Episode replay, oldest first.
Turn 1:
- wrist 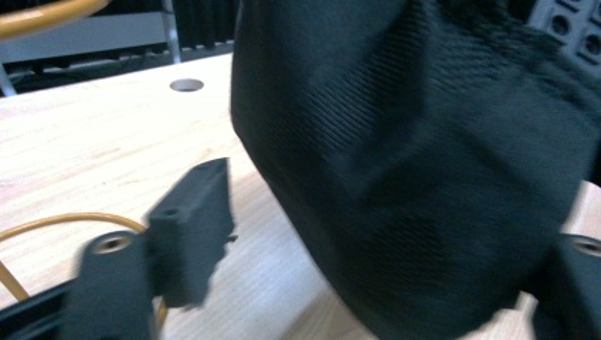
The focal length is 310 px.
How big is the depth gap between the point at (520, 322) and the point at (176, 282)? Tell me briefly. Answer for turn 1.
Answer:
The point at (520, 322) sits 141 millimeters further back.
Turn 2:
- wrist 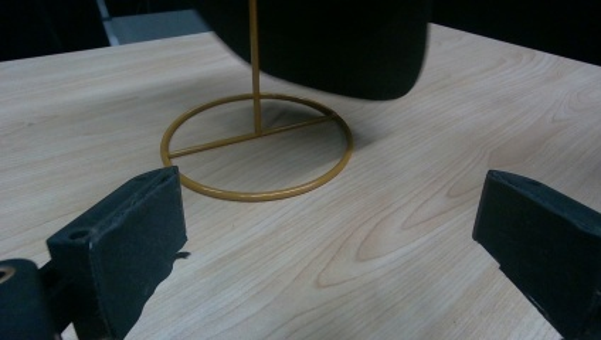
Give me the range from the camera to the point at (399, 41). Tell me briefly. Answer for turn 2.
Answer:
It's roughly 194 millimeters from the lens.
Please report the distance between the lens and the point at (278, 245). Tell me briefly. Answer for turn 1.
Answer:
253 millimeters or so.
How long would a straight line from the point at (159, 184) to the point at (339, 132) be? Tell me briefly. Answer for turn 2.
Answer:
It comes to 214 millimeters.
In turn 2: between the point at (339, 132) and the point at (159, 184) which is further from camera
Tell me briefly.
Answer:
The point at (339, 132) is the farther one.
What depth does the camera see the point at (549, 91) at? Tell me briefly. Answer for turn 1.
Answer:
76 millimeters from the camera.
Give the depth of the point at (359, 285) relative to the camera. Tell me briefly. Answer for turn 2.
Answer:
Somewhere near 159 millimeters.
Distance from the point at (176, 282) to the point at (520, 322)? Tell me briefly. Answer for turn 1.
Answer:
About 247 millimeters apart.
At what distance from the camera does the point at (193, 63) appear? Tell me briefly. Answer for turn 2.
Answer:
410 millimeters, roughly.
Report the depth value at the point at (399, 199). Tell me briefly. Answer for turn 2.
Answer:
The point at (399, 199) sits about 211 millimeters away.
